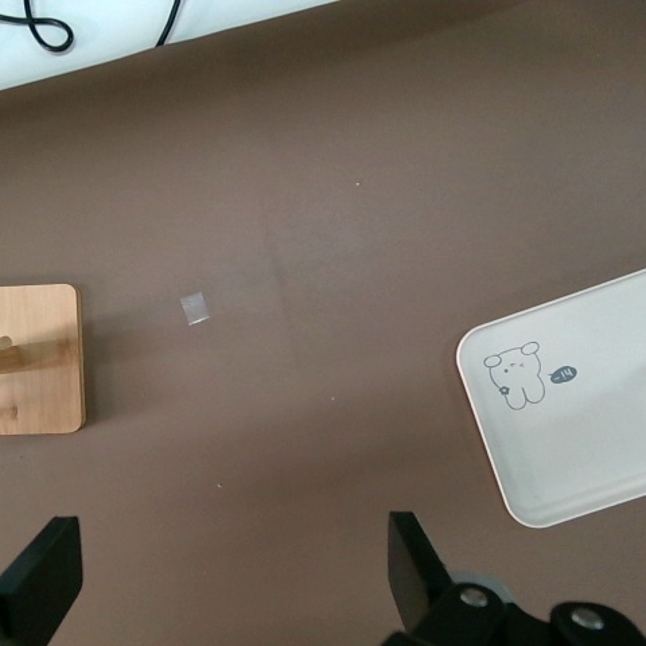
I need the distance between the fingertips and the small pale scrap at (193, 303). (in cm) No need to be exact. 41 cm in a straight line.
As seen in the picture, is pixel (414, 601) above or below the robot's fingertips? In the picture, pixel (414, 601) is below the robot's fingertips.
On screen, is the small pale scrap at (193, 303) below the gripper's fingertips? No.
